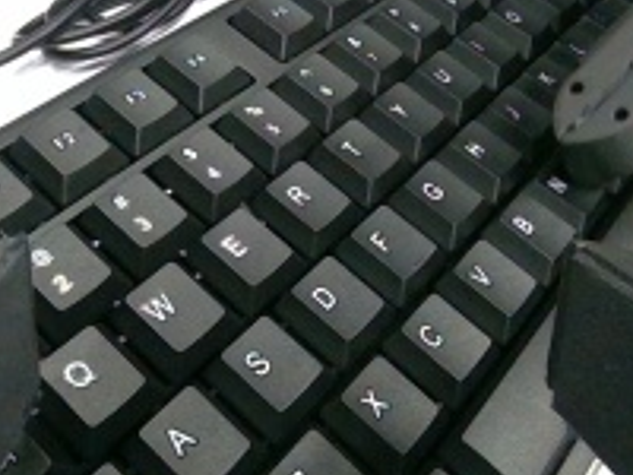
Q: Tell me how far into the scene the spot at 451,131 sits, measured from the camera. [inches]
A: 6.7in.
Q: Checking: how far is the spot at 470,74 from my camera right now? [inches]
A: 7.0in.
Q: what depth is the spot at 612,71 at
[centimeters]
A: 15.7cm.
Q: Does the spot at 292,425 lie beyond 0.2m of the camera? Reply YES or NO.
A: NO.
